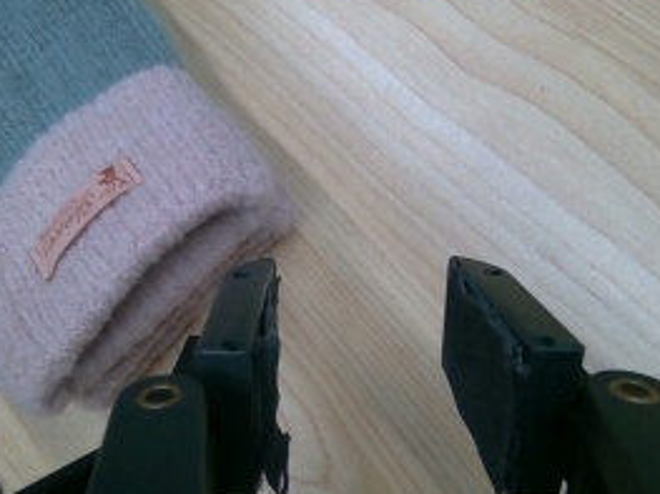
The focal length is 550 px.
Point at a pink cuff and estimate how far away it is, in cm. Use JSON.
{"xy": [66, 334], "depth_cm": 11.3}
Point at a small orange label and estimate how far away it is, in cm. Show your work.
Pixel: (119, 179)
Endpoints: (35, 265), (131, 163)
Span in pixels = sqrt((131 - 35)**2 + (265 - 163)**2) = 140 px
Physical span ~ 3.1 cm
Distance = focal length * physical span / span in pixels = 550 * 3.1 / 140 = 12.2 cm
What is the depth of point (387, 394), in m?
0.145
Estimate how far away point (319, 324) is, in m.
0.151
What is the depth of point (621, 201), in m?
0.151
